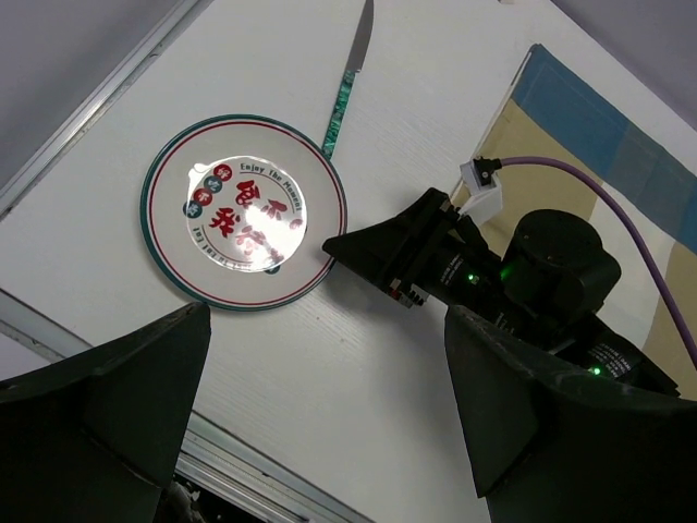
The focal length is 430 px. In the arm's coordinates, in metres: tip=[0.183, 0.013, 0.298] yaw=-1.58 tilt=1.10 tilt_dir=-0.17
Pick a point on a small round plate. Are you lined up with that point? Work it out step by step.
Small round plate: pixel (243, 201)
Going straight down, the gripper lands at: (247, 334)
Gap right in the picture ~ -0.011 m
Gap up in the picture ~ 0.136 m
Picture right, in the arm's axes = (cos(yaw), sin(yaw)) = (cos(-1.58), sin(-1.58)) = (-0.009, -1.000)
Picture up, in the arm's axes = (-sin(yaw), cos(yaw)) = (1.000, -0.009)
Move = gap right * picture right + gap up * picture up = -0.011 * (-0.009, -1.000) + 0.136 * (1.000, -0.009) = (0.136, 0.010) m
New position = tip + move = (0.183, 0.013) + (0.136, 0.010) = (0.319, 0.023) m
Length of the move = sqrt(0.136**2 + 0.010**2) = 0.136 m
Lined up (within 0.02 m)? 0.136 >= 0.02, so no
